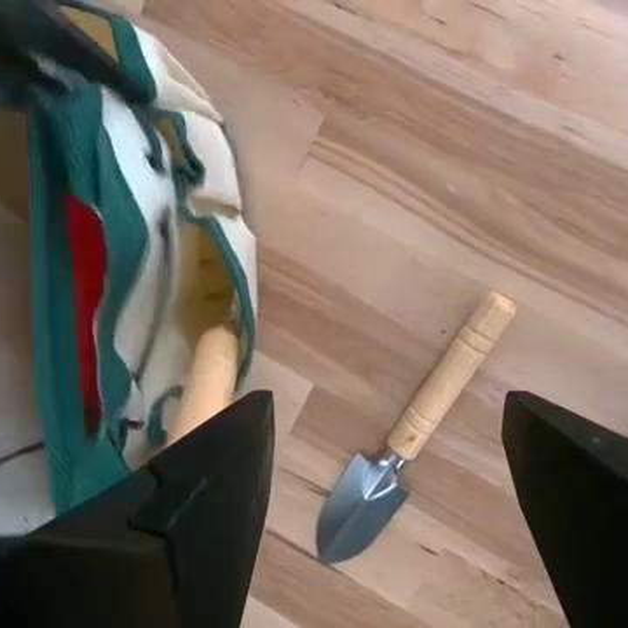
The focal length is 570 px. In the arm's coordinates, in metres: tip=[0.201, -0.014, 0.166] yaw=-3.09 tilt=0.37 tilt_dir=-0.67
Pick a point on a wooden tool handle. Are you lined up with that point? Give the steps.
Wooden tool handle: at (484, 328)
Spot straight below the gripper: (469, 314)
Offset right in the image ≈ 0.008 m
Offset up in the image ≈ -0.005 m
Image right, in the arm's axes = (cos(yaw), sin(yaw)) = (cos(-3.09), sin(-3.09)) = (-0.999, -0.052)
Image up, in the arm's axes = (-sin(yaw), cos(yaw)) = (0.052, -0.999)
Move = offset right · image right + offset up · image up = 0.008 · (-0.999, -0.052) + (-0.005) · (0.052, -0.999) = (-0.008, 0.005) m
New position = tip + move = (0.201, -0.014) + (-0.008, 0.005) = (0.193, -0.009) m
Length of the move = √((-0.008)² + 0.005²) = 0.009 m
Lined up (within 0.02 m)? 0.009 < 0.02, so yes
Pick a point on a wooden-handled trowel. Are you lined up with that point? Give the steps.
Wooden-handled trowel: at (367, 494)
Spot straight below the gripper: (469, 314)
Offset right in the image ≈ -0.047 m
Offset up in the image ≈ -0.094 m
Image right, in the arm's axes = (cos(yaw), sin(yaw)) = (cos(-3.09), sin(-3.09)) = (-0.999, -0.052)
Image up, in the arm's axes = (-sin(yaw), cos(yaw)) = (0.052, -0.999)
Move = offset right · image right + offset up · image up = -0.047 · (-0.999, -0.052) + (-0.094) · (0.052, -0.999) = (0.042, 0.096) m
New position = tip + move = (0.201, -0.014) + (0.042, 0.096) = (0.243, 0.082) m
Length of the move = √(0.042² + 0.096²) = 0.105 m
Lined up (within 0.02 m)? 0.105 ≥ 0.02, so no
